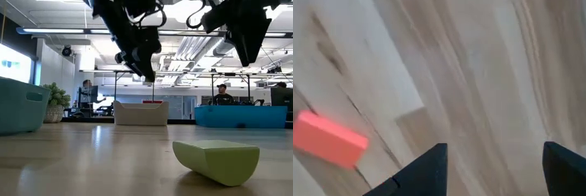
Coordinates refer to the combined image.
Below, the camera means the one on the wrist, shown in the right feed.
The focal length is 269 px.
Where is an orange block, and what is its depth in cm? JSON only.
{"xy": [328, 139], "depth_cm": 23.2}
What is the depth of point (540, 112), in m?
0.273
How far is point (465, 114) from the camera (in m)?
0.261
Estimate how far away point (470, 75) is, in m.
0.246
